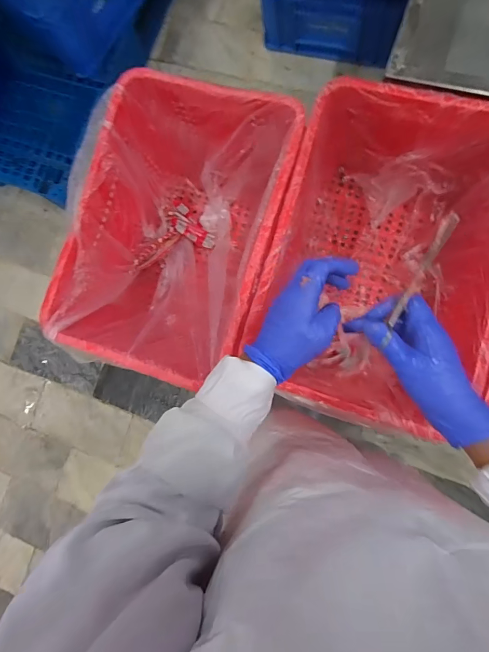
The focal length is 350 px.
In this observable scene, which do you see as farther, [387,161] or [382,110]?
[387,161]

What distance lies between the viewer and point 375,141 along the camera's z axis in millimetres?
656

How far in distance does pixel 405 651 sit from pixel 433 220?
72.4cm

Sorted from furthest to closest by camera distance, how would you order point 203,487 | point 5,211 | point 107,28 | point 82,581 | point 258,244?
point 5,211
point 107,28
point 258,244
point 203,487
point 82,581

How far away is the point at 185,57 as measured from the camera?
1.440 metres

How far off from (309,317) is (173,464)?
192 millimetres

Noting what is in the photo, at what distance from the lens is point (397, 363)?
1.121 ft

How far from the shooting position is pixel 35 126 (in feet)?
4.352

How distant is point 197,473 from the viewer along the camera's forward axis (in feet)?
1.068

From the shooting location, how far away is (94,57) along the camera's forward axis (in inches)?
49.99

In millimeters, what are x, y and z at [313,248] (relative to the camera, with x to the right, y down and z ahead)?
(153, -171, 782)

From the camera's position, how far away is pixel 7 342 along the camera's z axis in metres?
1.480

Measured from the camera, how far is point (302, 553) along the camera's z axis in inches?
8.43

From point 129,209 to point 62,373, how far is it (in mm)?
929

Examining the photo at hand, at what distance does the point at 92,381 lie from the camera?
1.353 metres

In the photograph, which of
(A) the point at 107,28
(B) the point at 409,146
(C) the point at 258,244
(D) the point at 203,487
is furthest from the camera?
(A) the point at 107,28

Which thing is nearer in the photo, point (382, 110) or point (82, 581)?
point (82, 581)

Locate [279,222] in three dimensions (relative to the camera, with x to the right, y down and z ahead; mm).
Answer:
(57, -168, 575)

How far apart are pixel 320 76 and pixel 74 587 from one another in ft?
5.264

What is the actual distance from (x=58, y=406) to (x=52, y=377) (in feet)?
0.380

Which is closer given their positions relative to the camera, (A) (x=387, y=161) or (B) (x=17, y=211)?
(A) (x=387, y=161)

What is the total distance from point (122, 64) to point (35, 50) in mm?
289

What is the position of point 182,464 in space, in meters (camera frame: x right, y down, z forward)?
(-0.057, 0.128, 0.327)
